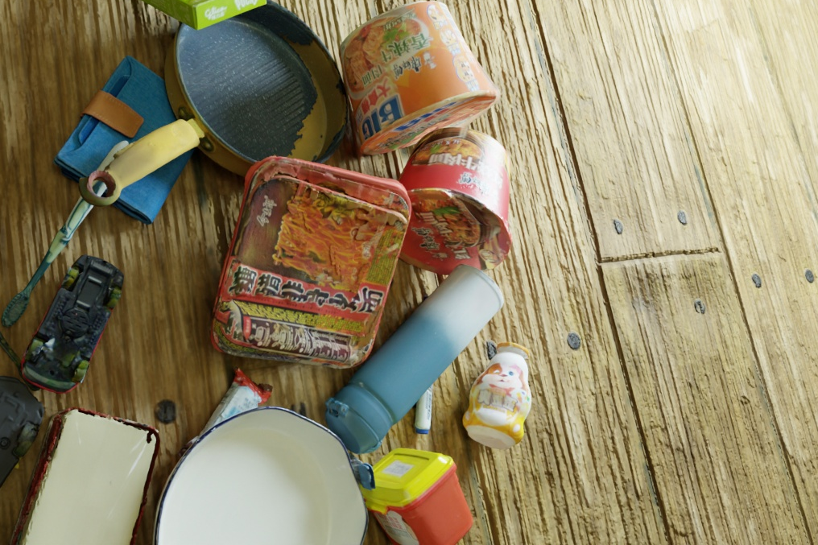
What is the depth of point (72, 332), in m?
0.60
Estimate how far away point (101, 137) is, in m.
0.68
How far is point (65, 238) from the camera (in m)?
0.63
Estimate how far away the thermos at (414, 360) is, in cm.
73.7
